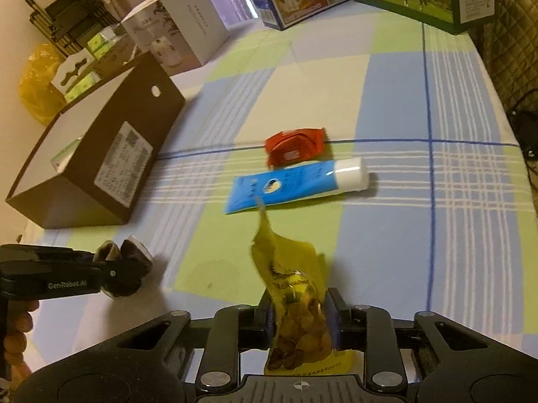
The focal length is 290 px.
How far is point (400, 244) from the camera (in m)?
0.207
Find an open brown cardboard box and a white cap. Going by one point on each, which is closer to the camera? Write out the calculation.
Open brown cardboard box: at (106, 156), depth: about 29.2 cm
White cap: at (351, 175), depth: about 22.2 cm
Compare the depths: 22.2 < 29.2
Closer: white cap
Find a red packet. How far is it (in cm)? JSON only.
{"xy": [296, 145], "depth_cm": 27.0}
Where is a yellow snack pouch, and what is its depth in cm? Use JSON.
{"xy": [293, 290], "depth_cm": 12.8}
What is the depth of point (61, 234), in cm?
38.9
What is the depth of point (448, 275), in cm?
18.3
